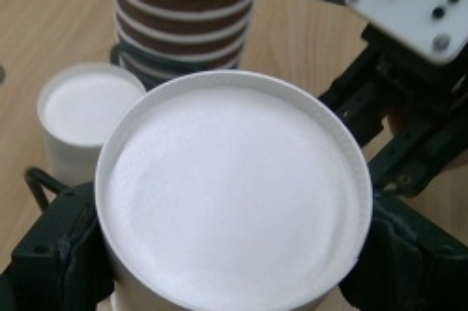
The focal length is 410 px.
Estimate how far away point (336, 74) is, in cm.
42.4
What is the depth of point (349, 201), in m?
0.080
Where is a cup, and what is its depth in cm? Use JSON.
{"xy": [233, 192], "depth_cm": 8.1}
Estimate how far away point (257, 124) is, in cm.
8.7
